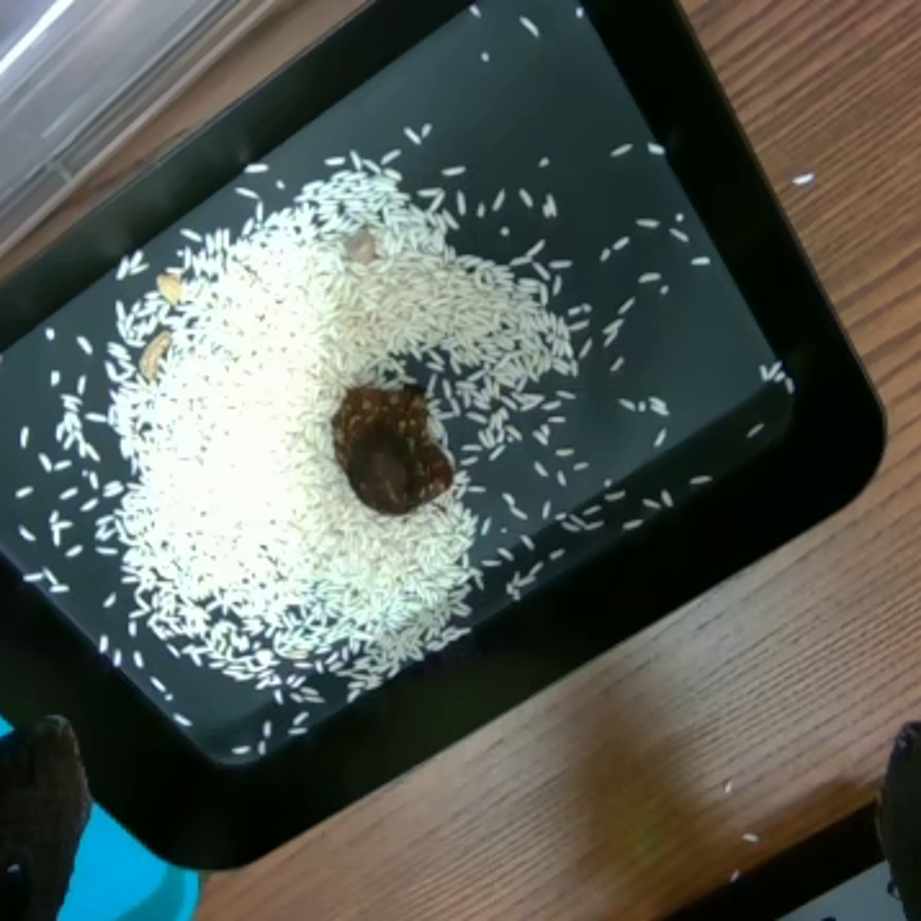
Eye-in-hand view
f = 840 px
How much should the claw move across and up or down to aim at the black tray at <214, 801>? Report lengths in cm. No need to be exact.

Move 10cm left and 17cm down.

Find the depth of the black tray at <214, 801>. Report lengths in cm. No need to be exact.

30cm or so.

